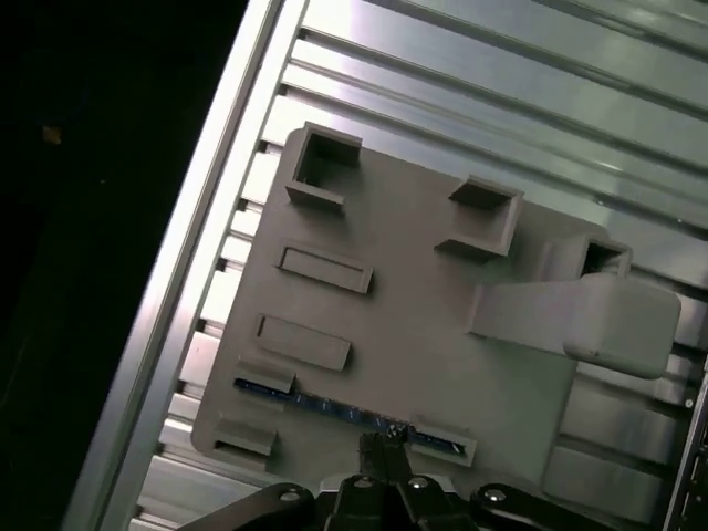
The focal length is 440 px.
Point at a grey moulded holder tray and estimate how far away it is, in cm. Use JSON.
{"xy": [350, 337], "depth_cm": 26.8}
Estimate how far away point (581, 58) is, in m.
0.291
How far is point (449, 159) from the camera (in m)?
0.283
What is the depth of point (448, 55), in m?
0.286
